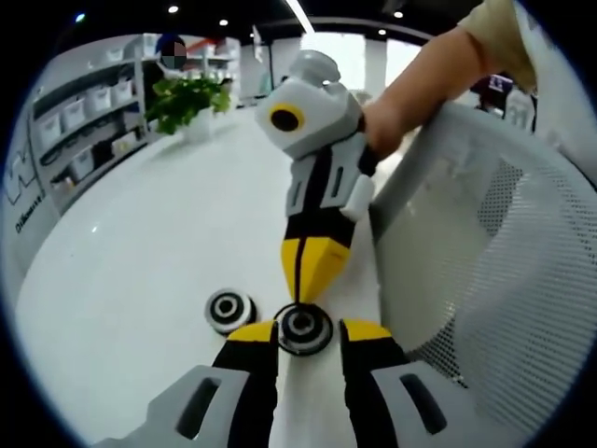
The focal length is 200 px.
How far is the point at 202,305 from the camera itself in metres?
0.17

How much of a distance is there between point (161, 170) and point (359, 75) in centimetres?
472.8

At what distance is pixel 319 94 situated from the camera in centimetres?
11.5

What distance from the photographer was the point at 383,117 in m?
0.17

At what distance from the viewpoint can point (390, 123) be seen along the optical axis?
0.17 meters

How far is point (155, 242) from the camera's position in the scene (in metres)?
0.23

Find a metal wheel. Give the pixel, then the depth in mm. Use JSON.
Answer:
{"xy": [303, 327], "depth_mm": 136}

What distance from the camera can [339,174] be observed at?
140 millimetres

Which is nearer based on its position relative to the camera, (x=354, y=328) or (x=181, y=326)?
(x=354, y=328)

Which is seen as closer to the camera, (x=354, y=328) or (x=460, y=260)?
(x=354, y=328)

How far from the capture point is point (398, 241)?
23.5 cm

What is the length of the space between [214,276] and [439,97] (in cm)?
33.3

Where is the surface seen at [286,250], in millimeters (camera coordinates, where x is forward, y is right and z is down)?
(152, -15, 16)

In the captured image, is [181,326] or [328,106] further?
[181,326]

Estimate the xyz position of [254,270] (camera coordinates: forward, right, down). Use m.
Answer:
(0.200, -0.054, 0.042)

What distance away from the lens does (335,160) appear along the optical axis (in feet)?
0.48

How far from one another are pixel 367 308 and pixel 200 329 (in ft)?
0.51

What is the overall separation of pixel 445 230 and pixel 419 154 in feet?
0.33
